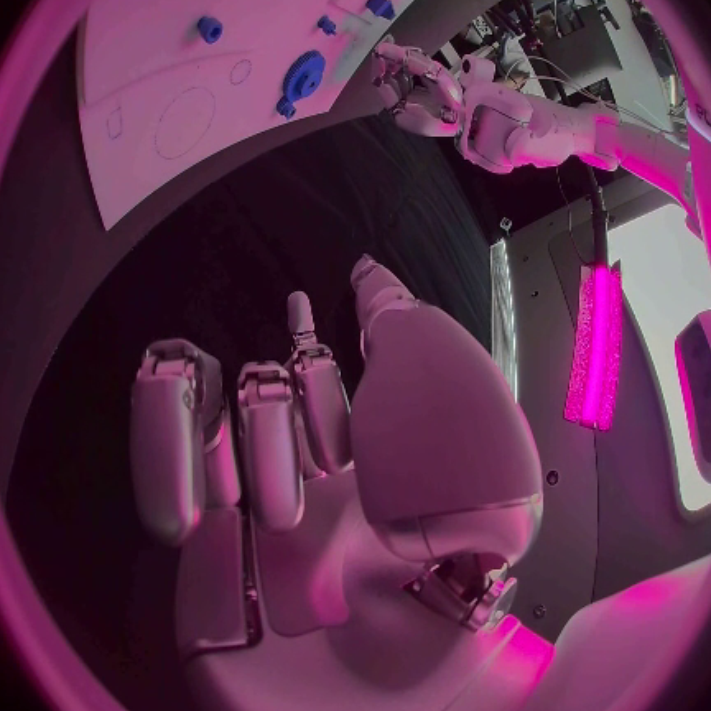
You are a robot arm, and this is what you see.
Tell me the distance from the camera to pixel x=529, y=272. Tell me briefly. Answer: Somewhere near 1.9 metres.
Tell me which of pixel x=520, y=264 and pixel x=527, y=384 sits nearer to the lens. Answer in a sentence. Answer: The closer one is pixel x=527, y=384.
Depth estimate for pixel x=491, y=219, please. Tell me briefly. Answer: Roughly 2.4 metres from the viewpoint.
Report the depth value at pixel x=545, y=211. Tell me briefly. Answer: Somewhere near 2.0 metres.
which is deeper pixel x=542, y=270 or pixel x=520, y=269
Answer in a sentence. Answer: The more distant is pixel x=520, y=269.
